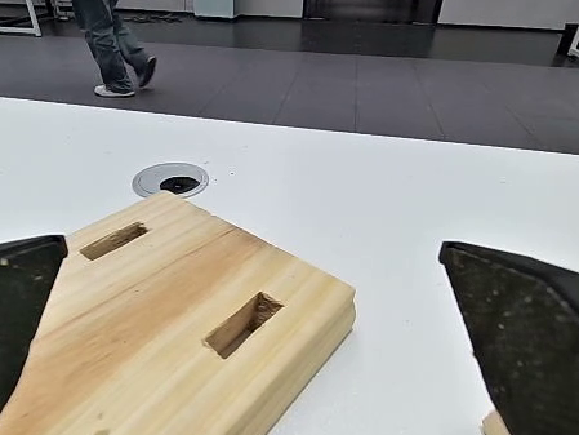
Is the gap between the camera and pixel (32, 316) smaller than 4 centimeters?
Nope.
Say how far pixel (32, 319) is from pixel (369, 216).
Just about 0.234 meters.
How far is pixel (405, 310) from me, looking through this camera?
The camera is 0.210 meters from pixel (405, 310).
